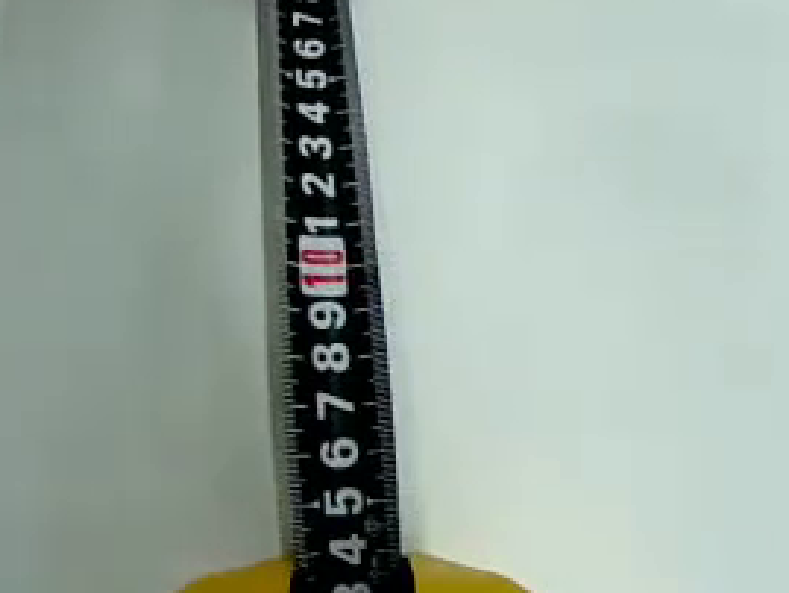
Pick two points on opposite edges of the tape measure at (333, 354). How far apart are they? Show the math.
True size ≈ 2.3 cm
Edges: (273, 359), (385, 351)
Size in the image = √((385 − 273)² + (359 − 351)²) = 112 px
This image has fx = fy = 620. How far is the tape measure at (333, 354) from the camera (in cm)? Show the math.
Distance from the camera = focal length × true size ÷ size in the image = 620 × 2.3 ÷ 112 = 12.7 cm
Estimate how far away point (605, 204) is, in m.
0.150
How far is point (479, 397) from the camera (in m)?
0.137
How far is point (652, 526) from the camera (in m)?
0.126
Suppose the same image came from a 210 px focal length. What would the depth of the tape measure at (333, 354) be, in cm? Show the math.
Distance from the camera = focal length × true size ÷ size in the image = 210 × 2.3 ÷ 112 = 4.3 cm
